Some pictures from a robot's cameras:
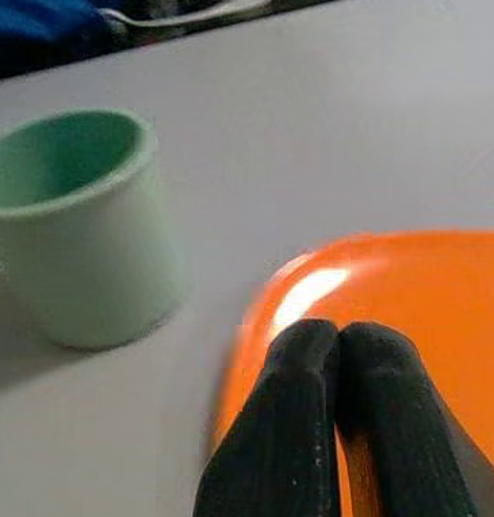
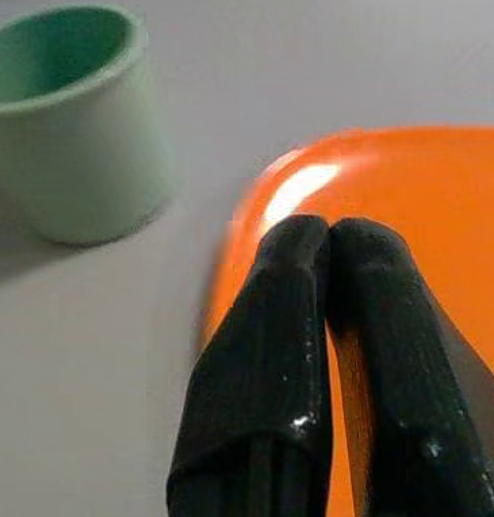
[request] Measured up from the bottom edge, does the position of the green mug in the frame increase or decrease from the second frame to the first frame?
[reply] decrease
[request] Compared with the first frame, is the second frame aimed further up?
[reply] no
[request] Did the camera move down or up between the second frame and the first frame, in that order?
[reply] up
